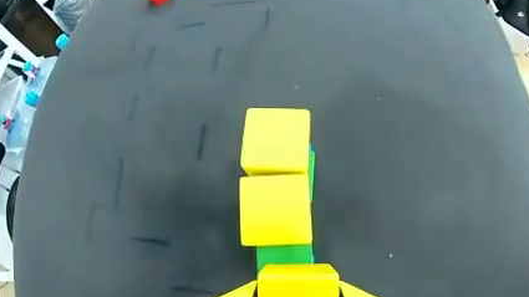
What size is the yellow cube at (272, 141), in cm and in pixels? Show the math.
Real size ≈ 3.0 cm
Edge pixels: (243, 141), (309, 141)
Size in pixels = 309 - 243 = 66 px
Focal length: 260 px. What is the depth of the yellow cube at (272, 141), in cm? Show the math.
Depth = focal length * real size / size in pixels = 260 * 3.0 / 66 = 11.8 cm
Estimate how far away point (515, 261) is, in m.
0.190
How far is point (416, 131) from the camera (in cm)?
21.6
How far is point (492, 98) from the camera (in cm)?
22.8
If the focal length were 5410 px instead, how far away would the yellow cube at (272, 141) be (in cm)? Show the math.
Depth = focal length * real size / size in pixels = 5410 * 3.0 / 66 = 245.9 cm
